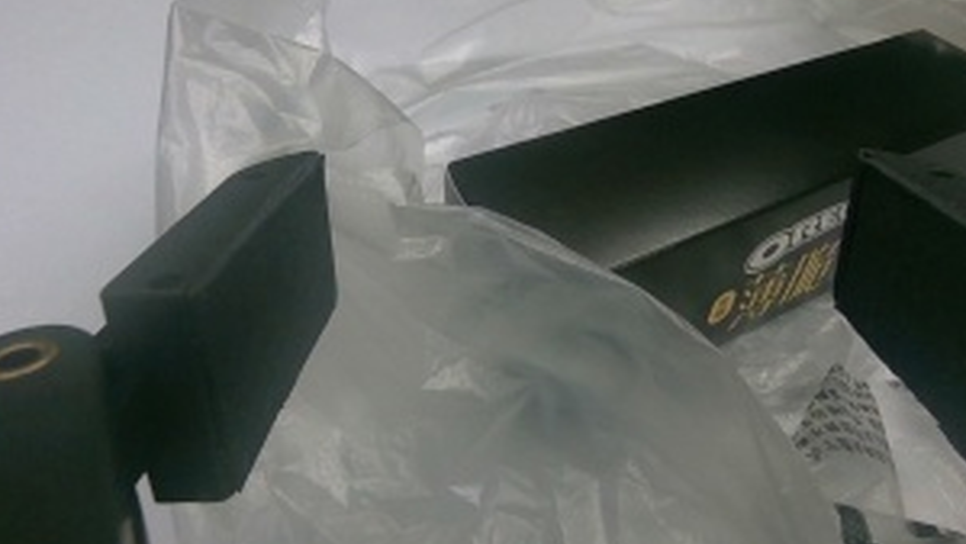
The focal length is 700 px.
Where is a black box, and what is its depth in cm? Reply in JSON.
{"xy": [690, 188], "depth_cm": 16.8}
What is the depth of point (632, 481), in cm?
11.4
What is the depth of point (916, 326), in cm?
9.0
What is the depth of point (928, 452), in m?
0.179
